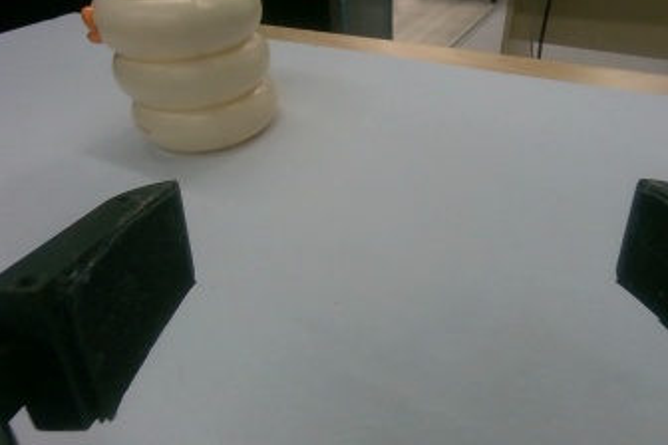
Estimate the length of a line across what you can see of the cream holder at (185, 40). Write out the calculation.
True size ≈ 9.8 cm
Edges: (114, 73), (267, 48)
Apparent size = √((267 − 114)² + (73 − 48)²) = 155 px
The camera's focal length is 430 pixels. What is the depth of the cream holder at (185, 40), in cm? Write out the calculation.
Distance from the camera = focal length × true size ÷ apparent size = 430 × 9.8 ÷ 155 = 27.2 cm
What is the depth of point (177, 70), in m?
0.261
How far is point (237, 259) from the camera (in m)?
0.220
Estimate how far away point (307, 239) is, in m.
0.229
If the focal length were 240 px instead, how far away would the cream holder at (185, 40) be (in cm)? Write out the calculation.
Distance from the camera = focal length × true size ÷ apparent size = 240 × 9.8 ÷ 155 = 15.2 cm
